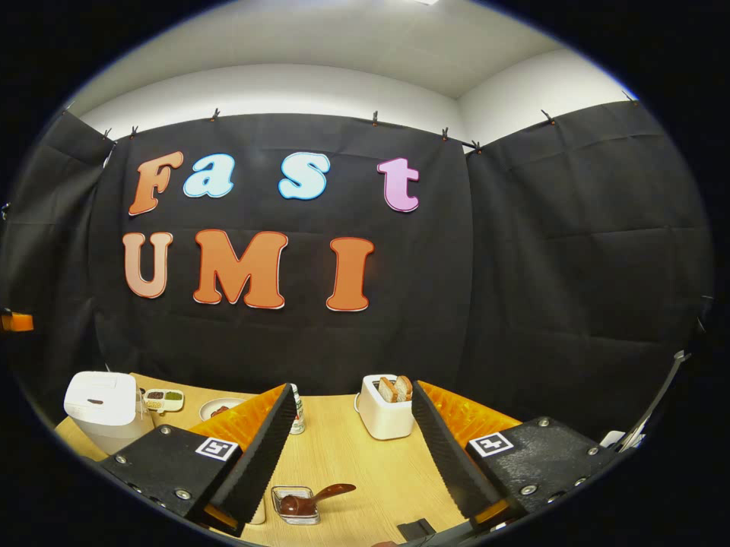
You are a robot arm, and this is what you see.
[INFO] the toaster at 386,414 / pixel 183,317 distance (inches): 33.2
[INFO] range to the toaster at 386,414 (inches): 20.2
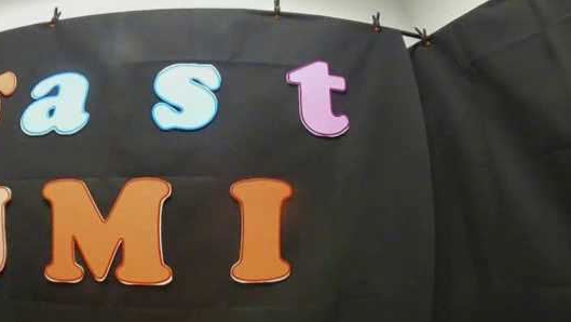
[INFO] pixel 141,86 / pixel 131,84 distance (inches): 1.4
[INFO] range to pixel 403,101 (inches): 45.5
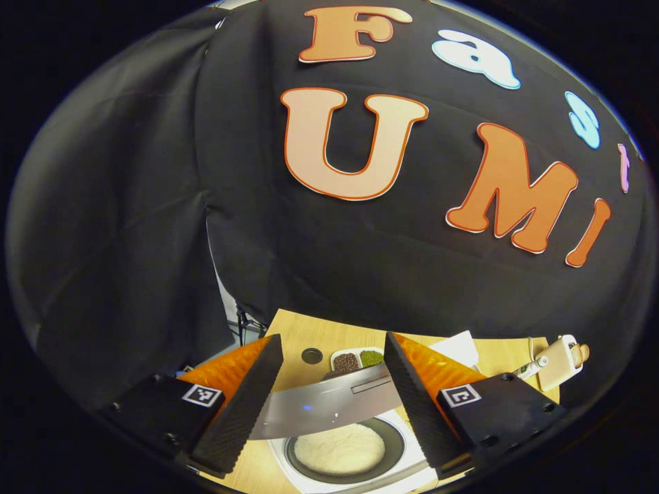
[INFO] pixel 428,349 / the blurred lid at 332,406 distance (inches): 3.4
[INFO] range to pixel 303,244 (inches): 24.9
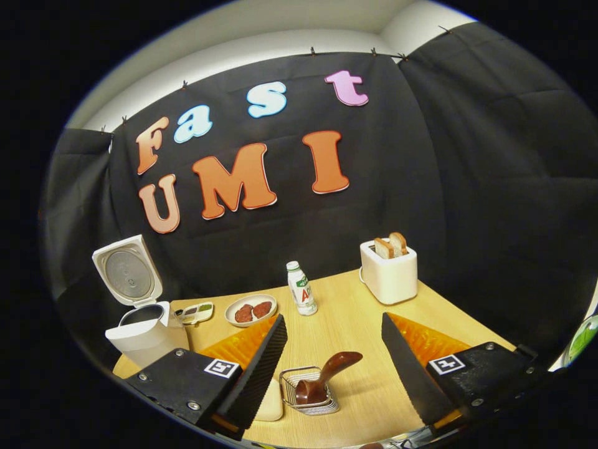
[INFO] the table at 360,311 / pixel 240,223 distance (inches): 25.3
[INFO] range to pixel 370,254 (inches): 20.6
